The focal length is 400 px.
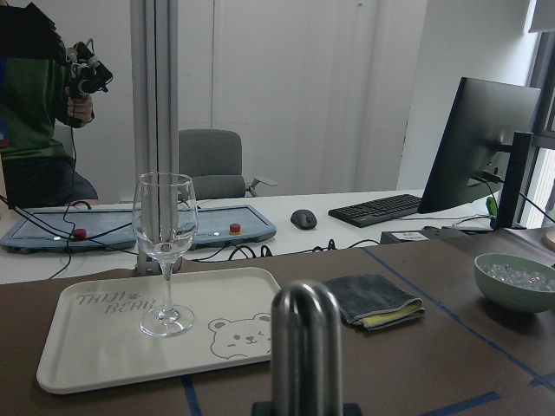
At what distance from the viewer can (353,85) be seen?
8.681 ft

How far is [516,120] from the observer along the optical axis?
1.11 meters

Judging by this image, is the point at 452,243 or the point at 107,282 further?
the point at 452,243

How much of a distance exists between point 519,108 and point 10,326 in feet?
4.04

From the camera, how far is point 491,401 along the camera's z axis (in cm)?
43.9

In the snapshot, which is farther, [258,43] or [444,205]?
[258,43]

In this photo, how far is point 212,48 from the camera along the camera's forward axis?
246.2 cm

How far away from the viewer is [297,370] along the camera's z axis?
110 millimetres

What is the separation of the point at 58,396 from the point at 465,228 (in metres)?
1.09

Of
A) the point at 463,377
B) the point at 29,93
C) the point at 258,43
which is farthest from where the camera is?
the point at 258,43

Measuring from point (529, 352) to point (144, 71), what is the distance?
25.19 inches

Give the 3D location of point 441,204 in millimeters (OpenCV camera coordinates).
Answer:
(400, -13, 985)

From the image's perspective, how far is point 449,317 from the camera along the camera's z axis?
59.8 centimetres

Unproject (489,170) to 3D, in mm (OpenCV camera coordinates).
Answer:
(576, -109, 1097)

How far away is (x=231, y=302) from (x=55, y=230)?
0.64m

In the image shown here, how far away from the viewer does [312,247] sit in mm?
1064

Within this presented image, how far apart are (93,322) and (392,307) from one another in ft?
1.34

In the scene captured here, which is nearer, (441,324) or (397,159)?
(441,324)

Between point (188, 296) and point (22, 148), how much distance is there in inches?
45.05

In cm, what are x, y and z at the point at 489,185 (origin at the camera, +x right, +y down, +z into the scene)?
(59.2, -7.1, 112.8)

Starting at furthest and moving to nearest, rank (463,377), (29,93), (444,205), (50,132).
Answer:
(50,132) → (29,93) → (444,205) → (463,377)

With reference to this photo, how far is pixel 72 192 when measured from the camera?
53.91 inches

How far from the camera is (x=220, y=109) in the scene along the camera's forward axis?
259.4cm
